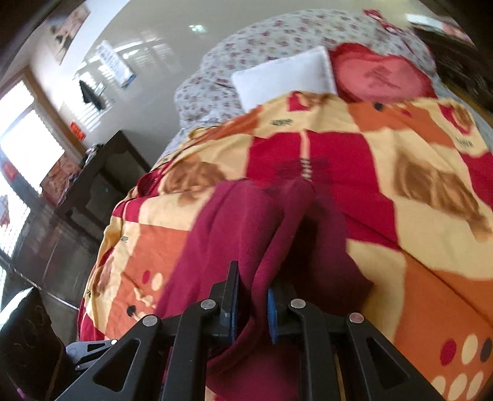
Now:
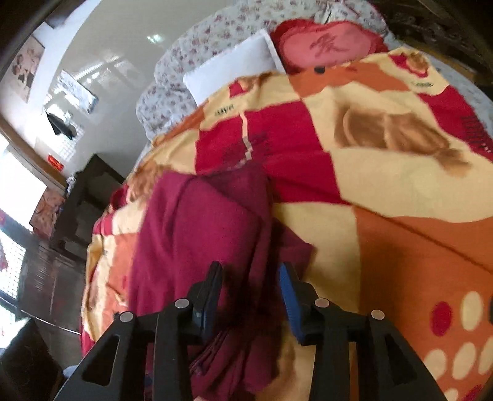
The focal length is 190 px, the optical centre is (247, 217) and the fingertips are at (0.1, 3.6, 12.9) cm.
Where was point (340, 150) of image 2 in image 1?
[398, 199]
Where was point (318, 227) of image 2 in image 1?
[374, 266]
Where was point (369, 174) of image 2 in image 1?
[420, 227]
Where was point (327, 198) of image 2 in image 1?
[385, 242]
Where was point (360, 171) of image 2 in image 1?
[414, 224]
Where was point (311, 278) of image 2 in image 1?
[364, 312]
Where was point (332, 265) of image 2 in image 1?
[382, 302]
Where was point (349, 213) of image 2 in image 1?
[401, 260]
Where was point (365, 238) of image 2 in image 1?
[409, 284]
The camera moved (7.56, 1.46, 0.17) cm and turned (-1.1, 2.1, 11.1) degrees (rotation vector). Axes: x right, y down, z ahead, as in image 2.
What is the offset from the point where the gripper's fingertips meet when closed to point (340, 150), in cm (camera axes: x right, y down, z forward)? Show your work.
Match in image 1: (398, 199)
Lens distortion: too large to triangulate
Depth by eye ≈ 18.8 cm
Right of the camera ≈ 10.6 cm
Down from the camera ≈ -7.6 cm
From the fingertips = (right, down, depth) - fingertips = (10.6, -7.6, 18.8) - (0.1, 3.6, 12.9) = (10.5, -11.2, 5.9) cm
Would closing now pinch that exact spot? no
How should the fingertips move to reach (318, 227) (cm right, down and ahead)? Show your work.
Match in image 1: (374, 266)
Lens distortion: too large to triangulate
Depth by eye ≈ 17.1 cm
Right of the camera ≈ 6.7 cm
Down from the camera ≈ 0.9 cm
From the fingertips = (right, down, depth) - fingertips = (6.7, 0.9, 17.1) - (0.1, 3.6, 12.9) = (6.6, -2.7, 4.2) cm
Would closing now pinch that exact spot? no
